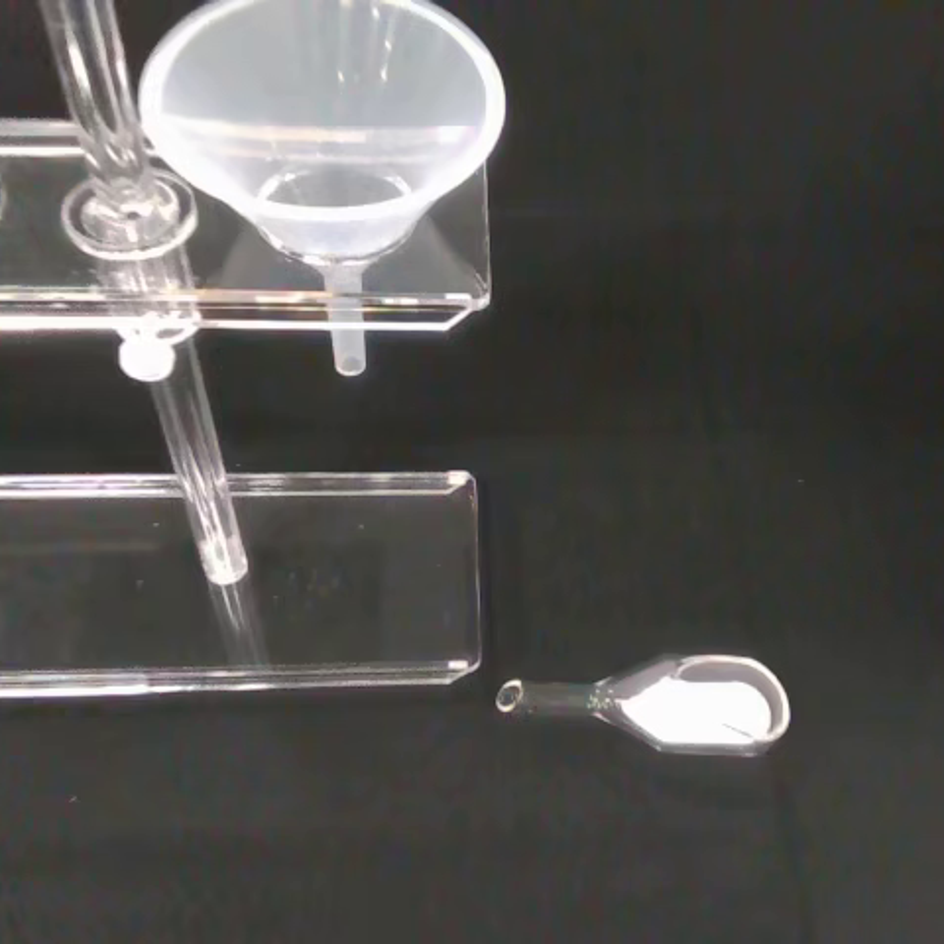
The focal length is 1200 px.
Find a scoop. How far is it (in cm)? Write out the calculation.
Location: (685, 703)
Edges: (496, 706), (787, 706)
Size in pixels = 787 − 496 = 291 px
Physical size ≈ 10.8 cm
Distance = focal length × physical size / size in pixels = 1200 × 10.8 / 291 = 44.5 cm
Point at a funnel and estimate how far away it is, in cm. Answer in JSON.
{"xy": [321, 117], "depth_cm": 33.4}
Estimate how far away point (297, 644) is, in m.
0.461
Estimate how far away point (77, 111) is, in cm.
30.7
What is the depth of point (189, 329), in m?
0.346
